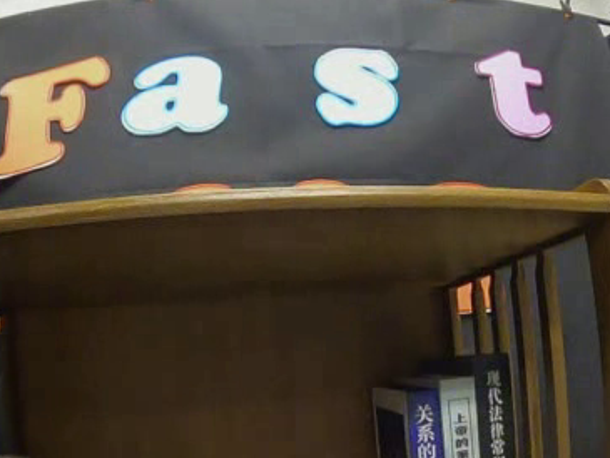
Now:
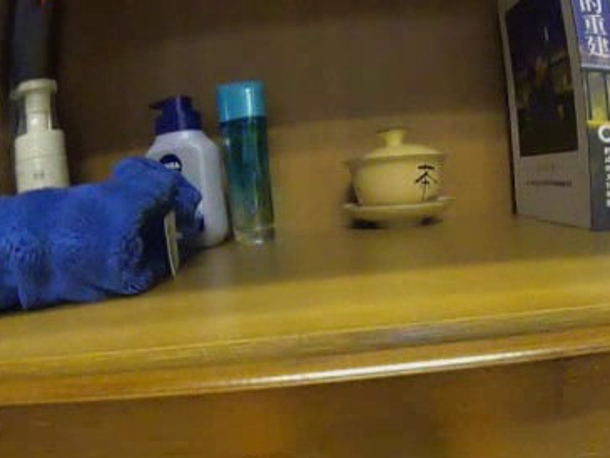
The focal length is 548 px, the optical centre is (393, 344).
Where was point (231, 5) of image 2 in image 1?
[159, 386]
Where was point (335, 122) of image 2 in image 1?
out of view
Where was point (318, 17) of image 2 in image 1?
[228, 403]
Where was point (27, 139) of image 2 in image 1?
out of view
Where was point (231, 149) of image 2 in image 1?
out of view
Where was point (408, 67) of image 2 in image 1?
[300, 446]
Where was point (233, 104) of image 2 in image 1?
out of view
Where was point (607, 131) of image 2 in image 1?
out of view
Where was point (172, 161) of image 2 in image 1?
out of view
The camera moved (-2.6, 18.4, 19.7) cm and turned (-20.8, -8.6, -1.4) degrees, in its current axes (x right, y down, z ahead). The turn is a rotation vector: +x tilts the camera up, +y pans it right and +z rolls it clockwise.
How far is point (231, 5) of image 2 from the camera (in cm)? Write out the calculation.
In image 1: (159, 386)
Lens distortion: too large to triangulate
Estimated depth ≈ 38.4 cm
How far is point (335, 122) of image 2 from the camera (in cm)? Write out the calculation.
In image 1: out of view, so can't triangulate
Estimated depth ≈ 43.4 cm
